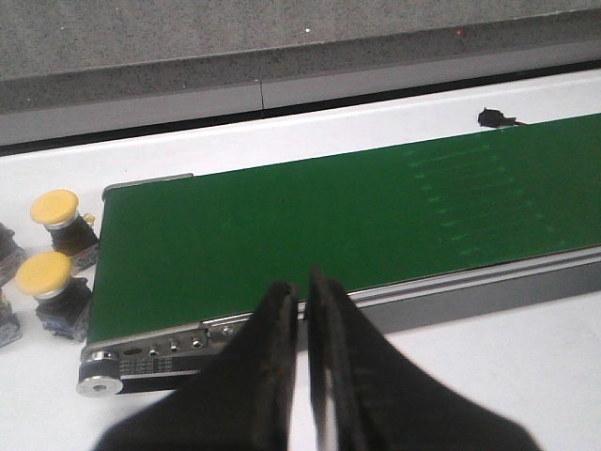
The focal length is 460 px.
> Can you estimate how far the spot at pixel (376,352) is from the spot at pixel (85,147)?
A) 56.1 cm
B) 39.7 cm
A
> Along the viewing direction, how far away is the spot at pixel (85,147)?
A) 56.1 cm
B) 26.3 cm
A
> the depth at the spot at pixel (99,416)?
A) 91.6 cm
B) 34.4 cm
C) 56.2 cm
B
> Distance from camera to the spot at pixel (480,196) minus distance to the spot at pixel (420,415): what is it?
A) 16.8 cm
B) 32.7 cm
B
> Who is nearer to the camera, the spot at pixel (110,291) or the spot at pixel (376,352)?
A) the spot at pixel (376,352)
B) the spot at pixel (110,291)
A
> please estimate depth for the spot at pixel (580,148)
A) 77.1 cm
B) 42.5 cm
B
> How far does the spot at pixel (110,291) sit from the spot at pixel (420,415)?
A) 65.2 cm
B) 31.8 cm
B
